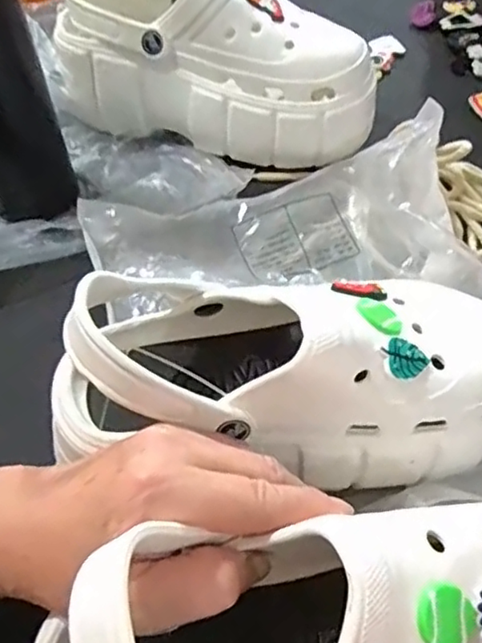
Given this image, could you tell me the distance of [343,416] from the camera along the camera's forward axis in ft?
0.962

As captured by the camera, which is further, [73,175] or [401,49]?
[401,49]

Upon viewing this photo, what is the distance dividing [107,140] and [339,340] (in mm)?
338

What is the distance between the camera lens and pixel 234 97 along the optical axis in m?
0.483

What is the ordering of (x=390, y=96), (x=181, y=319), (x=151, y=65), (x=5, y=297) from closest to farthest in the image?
(x=181, y=319) → (x=5, y=297) → (x=151, y=65) → (x=390, y=96)

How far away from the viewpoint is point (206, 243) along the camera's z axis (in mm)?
454

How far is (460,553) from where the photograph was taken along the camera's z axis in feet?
0.760

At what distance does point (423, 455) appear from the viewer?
12.21 inches

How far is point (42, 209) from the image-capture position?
1.636 ft

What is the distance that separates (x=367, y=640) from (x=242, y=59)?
1.295 ft

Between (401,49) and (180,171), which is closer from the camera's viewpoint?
(180,171)

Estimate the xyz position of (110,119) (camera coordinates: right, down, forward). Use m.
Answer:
(-0.103, -0.159, 0.525)

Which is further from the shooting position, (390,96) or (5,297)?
(390,96)

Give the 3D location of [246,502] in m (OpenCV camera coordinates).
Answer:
(0.002, 0.064, 0.222)

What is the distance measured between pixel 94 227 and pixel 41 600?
257 mm

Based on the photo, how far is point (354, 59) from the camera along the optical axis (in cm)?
46.1

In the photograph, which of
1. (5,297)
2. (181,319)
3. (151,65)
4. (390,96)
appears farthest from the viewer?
(390,96)

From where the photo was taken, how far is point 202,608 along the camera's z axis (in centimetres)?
22.2

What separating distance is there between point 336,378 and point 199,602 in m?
0.110

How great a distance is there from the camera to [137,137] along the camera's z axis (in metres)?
0.529

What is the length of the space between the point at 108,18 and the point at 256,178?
0.511 feet

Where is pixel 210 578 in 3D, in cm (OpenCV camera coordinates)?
(-1.1, 9.2, 22.2)

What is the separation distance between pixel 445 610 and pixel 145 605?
106mm
